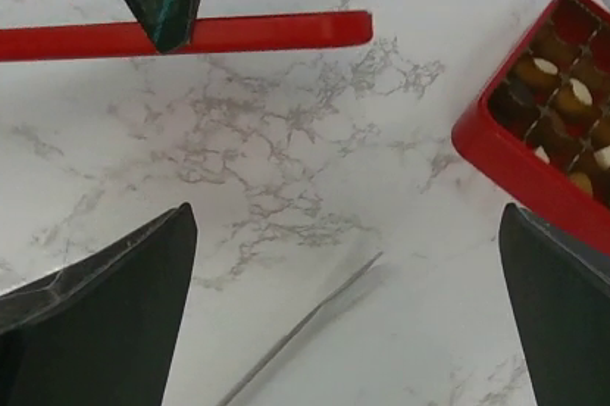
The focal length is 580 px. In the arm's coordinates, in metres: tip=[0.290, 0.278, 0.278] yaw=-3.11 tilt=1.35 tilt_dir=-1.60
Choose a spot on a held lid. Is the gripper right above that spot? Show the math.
Held lid: at (62, 43)
Where the gripper would land: (246, 359)
Error right in the picture ≈ -0.098 m
Error up in the picture ≈ 0.091 m
Picture right, in the arm's axes = (cos(yaw), sin(yaw)) = (cos(-3.11), sin(-3.11)) = (-1.000, -0.032)
Picture up, in the arm's axes = (-sin(yaw), cos(yaw)) = (0.032, -1.000)
Move = error right × picture right + error up × picture up = -0.098 × (-1.000, -0.032) + 0.091 × (0.032, -1.000) = (0.101, -0.088) m
Goal = tip + move = (0.290, 0.278) + (0.101, -0.088) = (0.391, 0.190) m
Length of the move = √(0.101² + (-0.088)²) = 0.134 m
Lined up (within 0.02 m)? 0.134 ≥ 0.02, so no
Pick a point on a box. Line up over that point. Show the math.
Box: at (532, 169)
Where the gripper would land: (246, 359)
Error right in the picture ≈ 0.199 m
Error up in the picture ≈ 0.133 m
Picture right, in the arm's axes = (cos(yaw), sin(yaw)) = (cos(-3.11), sin(-3.11)) = (-1.000, -0.032)
Picture up, in the arm's axes = (-sin(yaw), cos(yaw)) = (0.032, -1.000)
Move = error right × picture right + error up × picture up = 0.199 × (-1.000, -0.032) + 0.133 × (0.032, -1.000) = (-0.195, -0.139) m
Goal = tip + move = (0.290, 0.278) + (-0.195, -0.139) = (0.095, 0.139) m
Length of the move = √((-0.195)² + (-0.139)²) = 0.239 m
Already lined up (within 0.02 m)? 0.239 ≥ 0.02, so no
